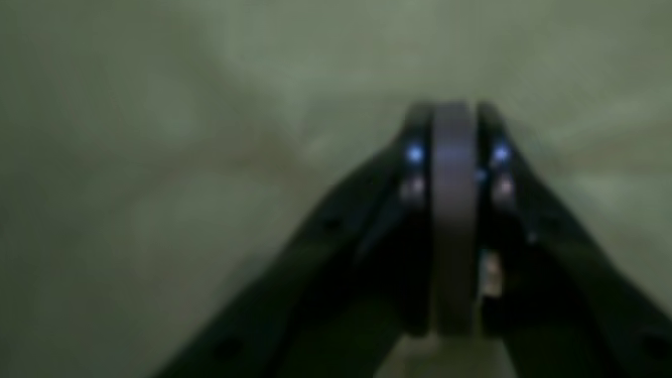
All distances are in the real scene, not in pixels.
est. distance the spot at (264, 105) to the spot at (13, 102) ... 7.3 cm
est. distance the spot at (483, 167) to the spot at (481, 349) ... 5.2 cm
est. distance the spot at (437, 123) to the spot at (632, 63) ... 5.6 cm
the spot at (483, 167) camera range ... 9.7 cm
